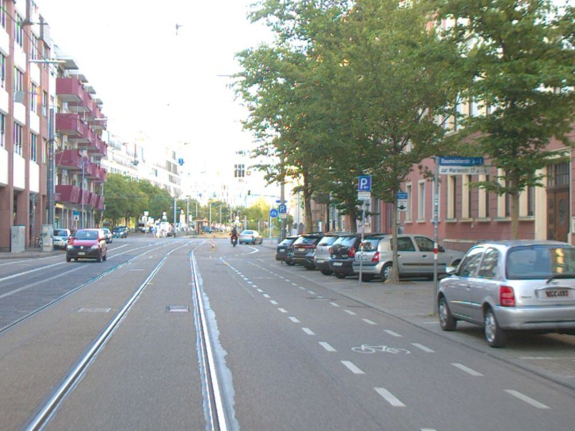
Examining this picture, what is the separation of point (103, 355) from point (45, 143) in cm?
6193

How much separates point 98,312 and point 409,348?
6585 mm

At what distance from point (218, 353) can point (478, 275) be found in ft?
16.1

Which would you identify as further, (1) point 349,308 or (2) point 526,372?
(1) point 349,308

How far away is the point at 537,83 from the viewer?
1632 cm

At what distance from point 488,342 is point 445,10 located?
674cm

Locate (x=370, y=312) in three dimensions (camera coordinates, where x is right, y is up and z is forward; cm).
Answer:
(164, -185, 1899)

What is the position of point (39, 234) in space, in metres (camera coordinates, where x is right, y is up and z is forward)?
(-18.02, -1.29, 67.52)

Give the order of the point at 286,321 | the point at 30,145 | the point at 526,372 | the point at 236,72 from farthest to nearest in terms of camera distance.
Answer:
1. the point at 30,145
2. the point at 236,72
3. the point at 286,321
4. the point at 526,372

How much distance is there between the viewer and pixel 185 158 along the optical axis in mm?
61735

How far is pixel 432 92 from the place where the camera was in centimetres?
2698

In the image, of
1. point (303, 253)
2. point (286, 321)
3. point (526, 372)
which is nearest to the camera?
point (526, 372)

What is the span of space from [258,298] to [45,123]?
5155 cm

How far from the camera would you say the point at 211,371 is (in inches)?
395

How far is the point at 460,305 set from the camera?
15.1m

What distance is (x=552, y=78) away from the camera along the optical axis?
1597cm

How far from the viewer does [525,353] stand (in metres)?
12.6

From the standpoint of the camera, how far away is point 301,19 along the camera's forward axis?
117 ft

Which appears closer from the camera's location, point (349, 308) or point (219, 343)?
point (219, 343)

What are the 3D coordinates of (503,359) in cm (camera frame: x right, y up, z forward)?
(272, -174, 1217)

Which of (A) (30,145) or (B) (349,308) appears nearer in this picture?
(B) (349,308)

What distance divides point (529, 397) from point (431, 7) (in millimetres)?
10280

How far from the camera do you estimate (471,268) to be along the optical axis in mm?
14993
